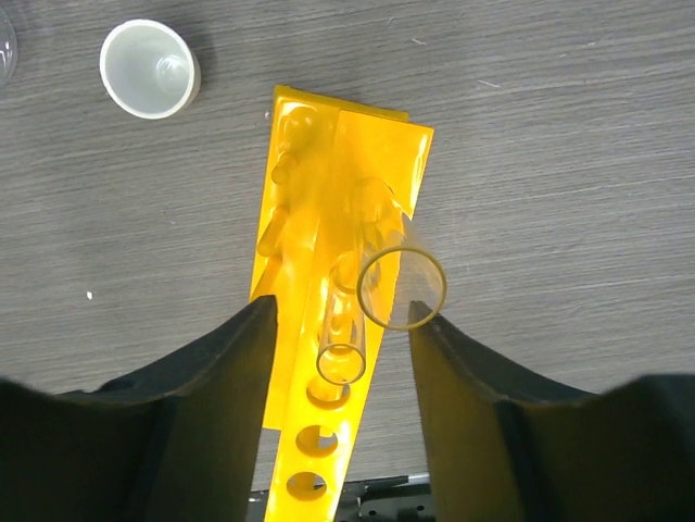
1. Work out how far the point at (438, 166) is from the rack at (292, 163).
My estimate is 8.9 centimeters.
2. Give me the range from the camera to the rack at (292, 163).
About 24.3 centimeters.
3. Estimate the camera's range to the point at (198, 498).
It's 7.7 centimeters away.
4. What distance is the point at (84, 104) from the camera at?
I'd say 24.6 centimeters.
